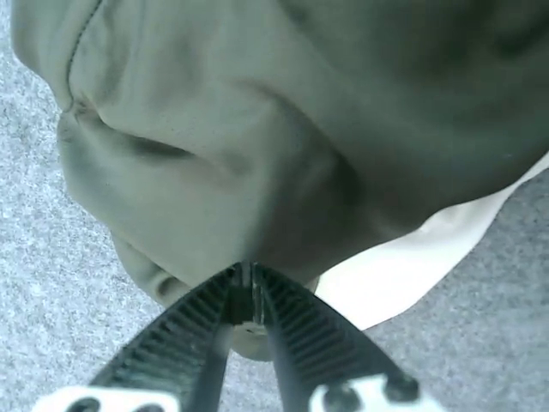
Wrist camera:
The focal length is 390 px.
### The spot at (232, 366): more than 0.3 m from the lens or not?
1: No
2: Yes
1

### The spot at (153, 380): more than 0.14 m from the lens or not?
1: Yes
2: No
2

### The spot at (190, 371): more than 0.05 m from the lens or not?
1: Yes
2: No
1

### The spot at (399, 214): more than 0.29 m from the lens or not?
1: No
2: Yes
1

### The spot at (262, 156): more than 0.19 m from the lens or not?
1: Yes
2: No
2

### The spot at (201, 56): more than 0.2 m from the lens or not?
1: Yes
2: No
2

